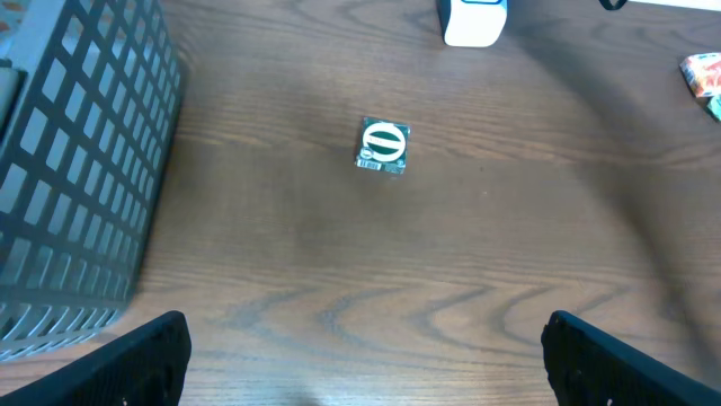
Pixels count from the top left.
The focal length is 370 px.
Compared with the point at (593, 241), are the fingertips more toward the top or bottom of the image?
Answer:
bottom
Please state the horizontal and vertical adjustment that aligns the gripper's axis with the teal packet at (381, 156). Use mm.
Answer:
right 24 millimetres and down 83 millimetres
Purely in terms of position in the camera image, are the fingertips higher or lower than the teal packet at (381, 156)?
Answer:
lower
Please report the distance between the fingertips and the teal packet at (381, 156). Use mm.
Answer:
393 millimetres
